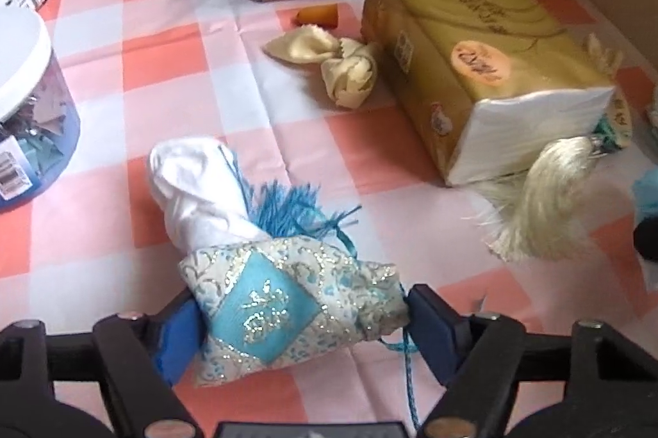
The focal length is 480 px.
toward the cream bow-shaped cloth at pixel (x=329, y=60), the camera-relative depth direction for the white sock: farther
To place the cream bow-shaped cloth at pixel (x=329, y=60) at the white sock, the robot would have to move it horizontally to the left in the image.
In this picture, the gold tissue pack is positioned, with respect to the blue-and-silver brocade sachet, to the right.
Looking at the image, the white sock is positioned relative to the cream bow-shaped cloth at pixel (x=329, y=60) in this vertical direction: down.
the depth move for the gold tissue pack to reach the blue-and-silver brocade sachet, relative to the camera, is closer
